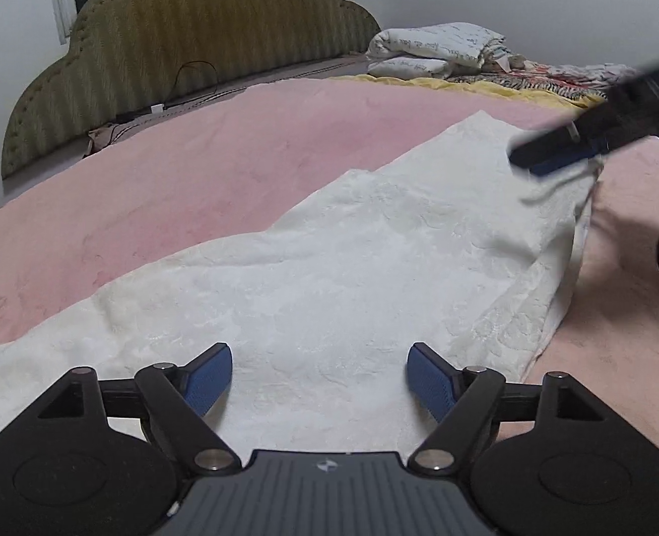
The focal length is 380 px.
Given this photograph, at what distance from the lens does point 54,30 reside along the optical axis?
92.2 cm

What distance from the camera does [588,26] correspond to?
1192 millimetres

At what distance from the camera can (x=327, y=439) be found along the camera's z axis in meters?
0.132

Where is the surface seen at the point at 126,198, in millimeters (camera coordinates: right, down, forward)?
(-227, -77, 372)

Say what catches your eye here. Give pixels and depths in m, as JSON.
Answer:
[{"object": "pink blanket", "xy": [179, 186], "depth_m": 0.367}, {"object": "olive padded headboard", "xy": [189, 25], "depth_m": 1.254}]

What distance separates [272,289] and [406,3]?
7.777ft

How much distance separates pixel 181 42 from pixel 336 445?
163.0 cm

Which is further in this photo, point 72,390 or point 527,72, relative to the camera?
point 527,72

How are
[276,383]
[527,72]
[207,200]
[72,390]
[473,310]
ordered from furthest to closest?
[527,72] > [207,200] > [473,310] > [276,383] > [72,390]

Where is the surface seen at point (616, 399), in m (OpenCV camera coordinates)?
(0.125, 0.058, 0.121)

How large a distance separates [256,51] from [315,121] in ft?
4.353

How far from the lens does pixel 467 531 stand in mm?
42

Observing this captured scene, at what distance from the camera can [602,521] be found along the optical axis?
1.45 inches

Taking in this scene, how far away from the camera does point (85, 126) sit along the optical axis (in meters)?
1.129

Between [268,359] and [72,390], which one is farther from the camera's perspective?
[268,359]

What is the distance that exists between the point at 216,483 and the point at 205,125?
2.005ft

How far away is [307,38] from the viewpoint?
166.9cm

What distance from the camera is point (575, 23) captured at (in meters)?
1.236
